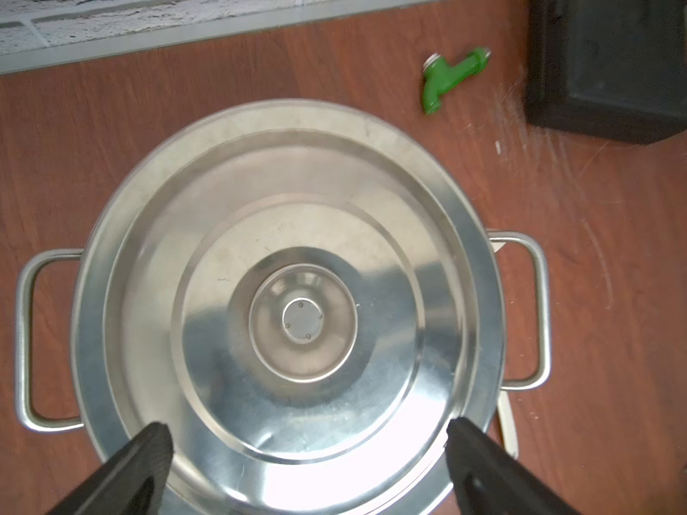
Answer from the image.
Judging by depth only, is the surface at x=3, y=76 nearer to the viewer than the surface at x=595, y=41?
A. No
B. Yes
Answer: B
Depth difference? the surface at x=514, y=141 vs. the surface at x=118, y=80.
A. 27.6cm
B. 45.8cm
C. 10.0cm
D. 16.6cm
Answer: C
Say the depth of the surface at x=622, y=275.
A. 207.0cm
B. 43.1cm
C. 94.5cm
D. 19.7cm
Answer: B
